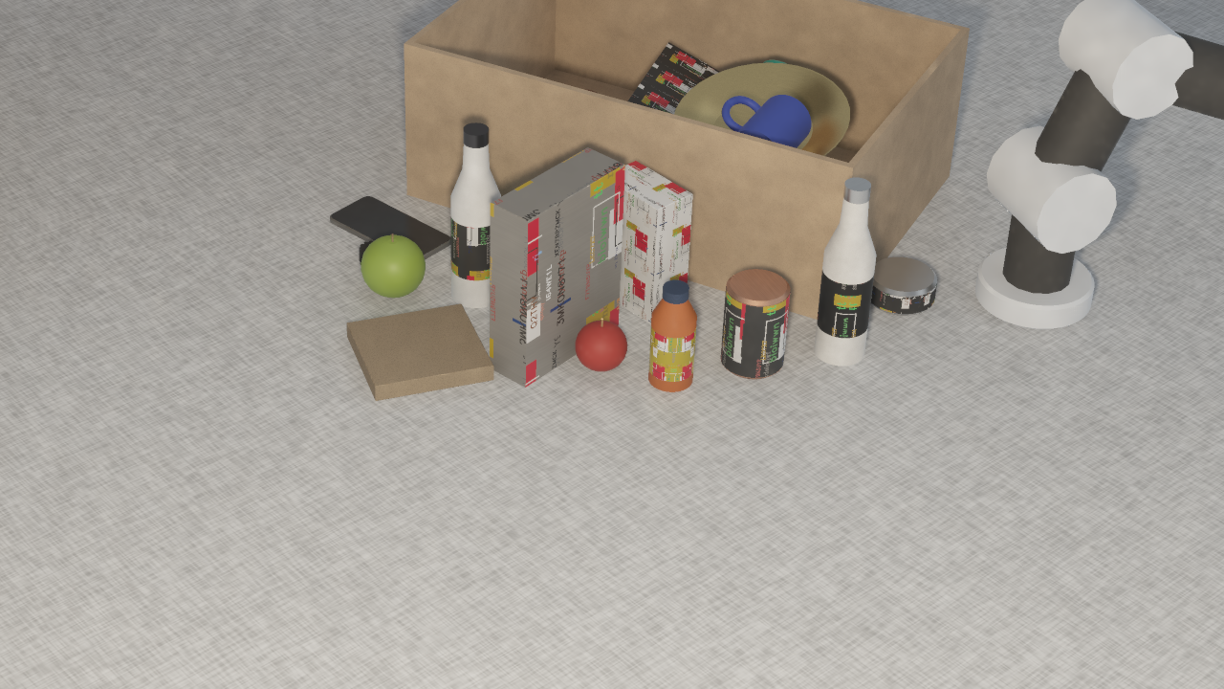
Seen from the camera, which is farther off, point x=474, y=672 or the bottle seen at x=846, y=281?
the bottle seen at x=846, y=281
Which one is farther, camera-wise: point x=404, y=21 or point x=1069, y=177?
point x=404, y=21
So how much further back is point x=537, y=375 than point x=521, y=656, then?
0.38 metres
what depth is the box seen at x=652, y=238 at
2.69 metres
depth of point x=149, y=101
3.16 metres
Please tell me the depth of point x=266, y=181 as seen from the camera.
3.00 metres
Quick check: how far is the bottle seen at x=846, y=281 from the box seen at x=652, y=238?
0.23 metres
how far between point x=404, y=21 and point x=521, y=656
1.36 metres
